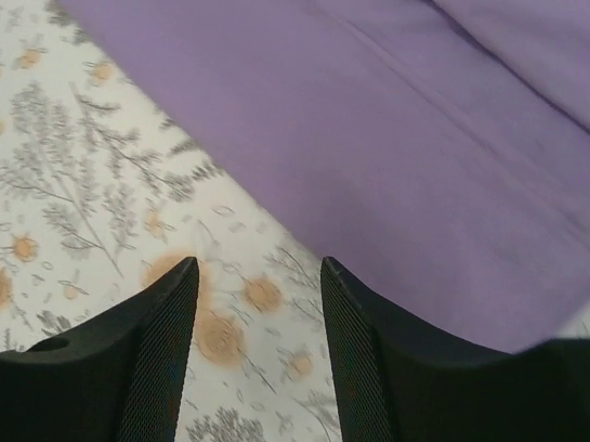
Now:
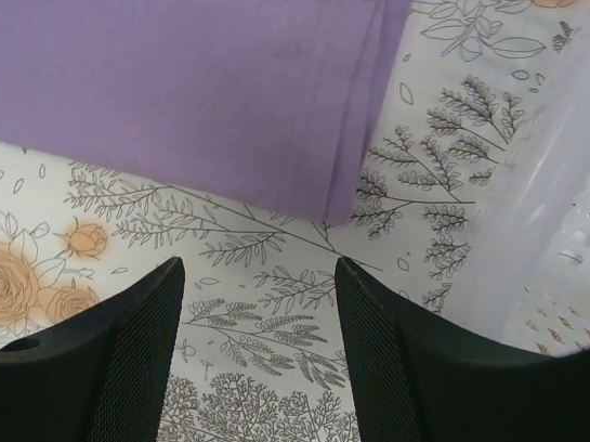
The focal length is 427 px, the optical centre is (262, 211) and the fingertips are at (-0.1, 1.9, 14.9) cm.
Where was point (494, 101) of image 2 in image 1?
out of view
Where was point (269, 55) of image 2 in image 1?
[488, 248]
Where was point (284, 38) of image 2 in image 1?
[507, 242]
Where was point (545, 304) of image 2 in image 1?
out of view
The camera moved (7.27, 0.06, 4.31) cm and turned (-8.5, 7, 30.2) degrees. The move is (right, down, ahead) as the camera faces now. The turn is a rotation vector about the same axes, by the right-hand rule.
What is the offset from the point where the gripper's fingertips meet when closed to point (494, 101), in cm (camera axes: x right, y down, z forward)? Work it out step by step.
In image 1: out of view, so can't triangulate
Depth by eye ≈ 17.9 cm
Right of the camera = (x - centre x) · depth / focal length = (494 - 262) · 17.9 / 427 = 9.7 cm
Down from the camera = (y - centre y) · depth / focal length = (101 - 211) · 17.9 / 427 = -4.6 cm
Offset = (right, down, depth) - fingertips = (9.7, -4.6, 17.9) - (-0.1, 1.9, 14.9) = (9.8, -6.5, 3.0) cm
Would the fingertips close on that exact spot? no
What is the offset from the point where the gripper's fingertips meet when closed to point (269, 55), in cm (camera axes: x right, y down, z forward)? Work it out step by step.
In image 1: (488, 248)
Lens distortion: small
With the camera's turn undone = (488, 248) rotated by (8.5, -7, -30.2) degrees = (403, 86)
Shift in x = 403 - 269 = 134 px
Pixels from centre = 403 - 262 = 141 px
Depth = (focal length · move right - pixels from centre · move ahead) / shift = (427 · 7.27 - 141 · 4.31) / 134 = (3104.29 - 607.71) / 134 = 2496.58 / 134 = 18.6 cm
Right of the camera = (x - centre x) · depth / focal length = (269 - 262) · 18.6 / 427 = 0.3 cm
Down from the camera = (y - centre y) · depth / focal length = (55 - 211) · 18.6 / 427 = -6.8 cm
Offset = (right, down, depth) - fingertips = (0.3, -6.8, 18.6) - (-0.1, 1.9, 14.9) = (0.4, -8.7, 3.7) cm
Would the fingertips close on that exact spot? no
